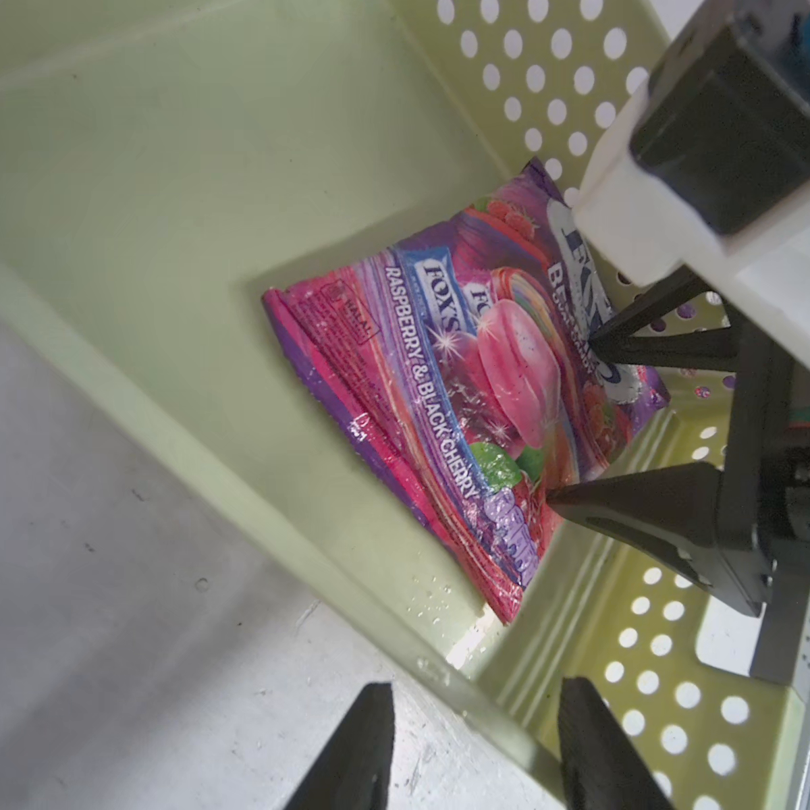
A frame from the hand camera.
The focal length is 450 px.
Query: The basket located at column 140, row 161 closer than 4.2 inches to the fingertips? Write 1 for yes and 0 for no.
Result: 0
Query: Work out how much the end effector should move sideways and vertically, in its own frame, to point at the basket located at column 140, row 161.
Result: left 3.9 inches, up 3.7 inches
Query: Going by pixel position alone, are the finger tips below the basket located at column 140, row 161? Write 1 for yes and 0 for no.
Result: 1
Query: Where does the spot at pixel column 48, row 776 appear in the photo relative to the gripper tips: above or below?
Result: below
